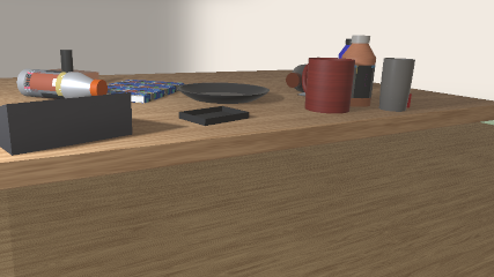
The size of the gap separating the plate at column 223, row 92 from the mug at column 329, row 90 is 5.8 centimetres.
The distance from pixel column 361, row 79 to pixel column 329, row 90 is 9.7 centimetres.
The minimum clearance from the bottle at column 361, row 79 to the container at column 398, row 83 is 1.5 centimetres.
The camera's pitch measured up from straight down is 75°.
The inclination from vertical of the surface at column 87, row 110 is 0°.
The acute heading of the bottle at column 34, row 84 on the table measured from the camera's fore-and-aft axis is 74°.
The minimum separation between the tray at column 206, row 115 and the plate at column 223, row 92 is 4.4 centimetres.
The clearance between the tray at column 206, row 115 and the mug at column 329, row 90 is 12.4 centimetres.
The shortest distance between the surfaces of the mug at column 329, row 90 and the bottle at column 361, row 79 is 2.2 centimetres.
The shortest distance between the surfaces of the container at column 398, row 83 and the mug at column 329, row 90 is 5.6 centimetres.
